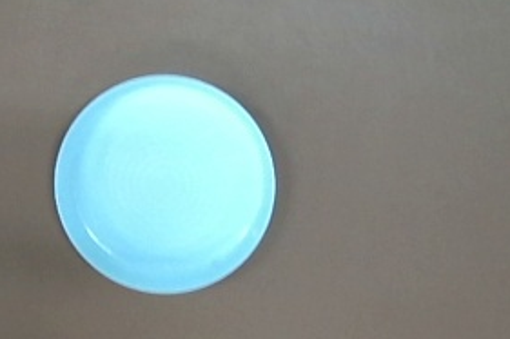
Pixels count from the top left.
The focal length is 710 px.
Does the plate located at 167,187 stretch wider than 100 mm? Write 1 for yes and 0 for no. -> 1
